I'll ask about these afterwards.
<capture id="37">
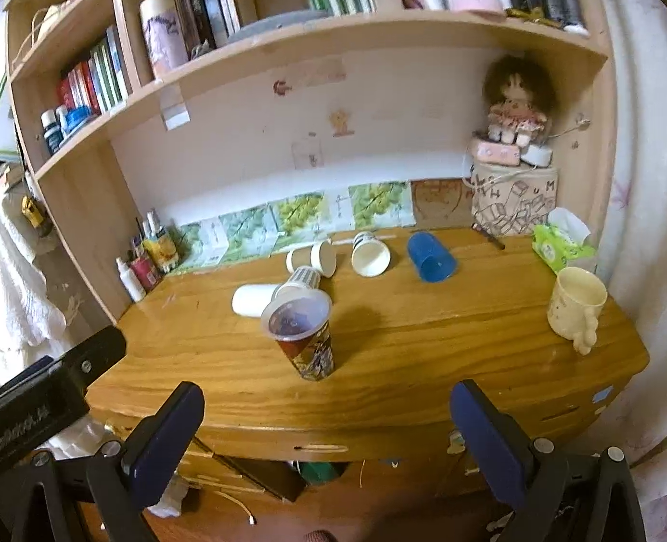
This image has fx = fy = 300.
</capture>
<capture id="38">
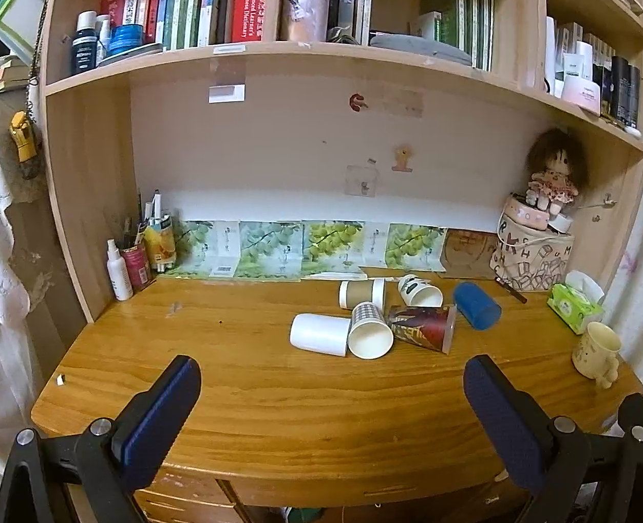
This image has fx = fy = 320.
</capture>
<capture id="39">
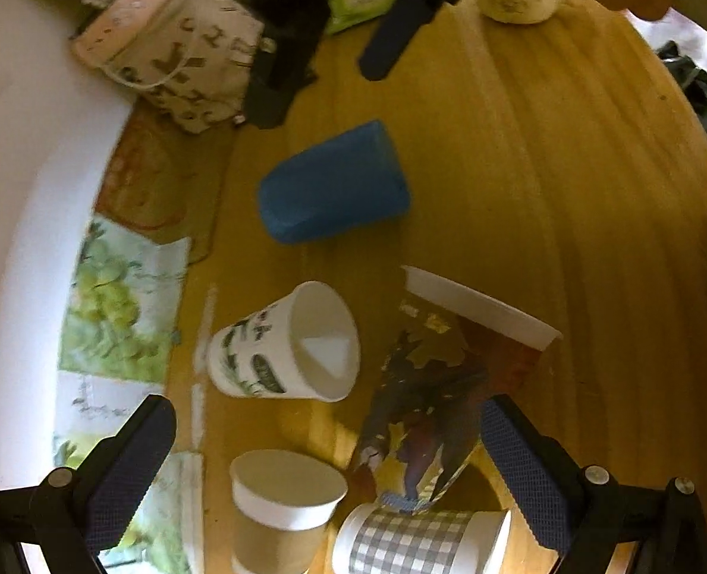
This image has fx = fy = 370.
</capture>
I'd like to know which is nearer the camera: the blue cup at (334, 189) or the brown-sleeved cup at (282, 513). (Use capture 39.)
The brown-sleeved cup, it seems.
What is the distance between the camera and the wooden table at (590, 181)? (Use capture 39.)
I'd say 20.7 cm.
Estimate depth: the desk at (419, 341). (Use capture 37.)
Its depth is about 41.8 cm.
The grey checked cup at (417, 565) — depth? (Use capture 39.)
Around 13.4 cm.
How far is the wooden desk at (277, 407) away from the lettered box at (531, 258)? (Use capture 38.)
Straight line: 65.6 cm.
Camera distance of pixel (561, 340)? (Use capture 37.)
35.0 cm or so.
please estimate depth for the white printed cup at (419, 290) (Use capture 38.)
Around 56.9 cm.
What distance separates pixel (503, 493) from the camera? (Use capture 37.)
Its depth is about 5.9 cm.
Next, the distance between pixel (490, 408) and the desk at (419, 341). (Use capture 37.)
34.7 cm
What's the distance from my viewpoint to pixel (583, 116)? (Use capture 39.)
About 21.8 cm from the camera.
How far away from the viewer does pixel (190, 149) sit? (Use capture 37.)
Looks like 66.8 cm.
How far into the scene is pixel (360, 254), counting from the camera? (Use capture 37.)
I'd say 56.1 cm.
